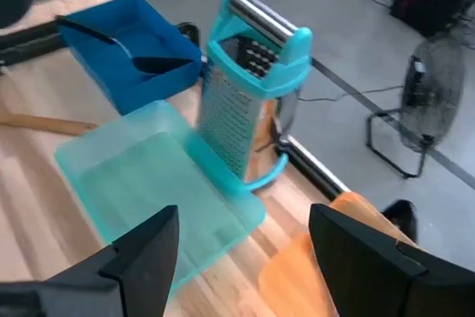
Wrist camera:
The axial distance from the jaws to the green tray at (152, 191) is 31.9 cm.
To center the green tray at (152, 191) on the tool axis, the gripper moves 11.9 cm left and 14.5 cm down.
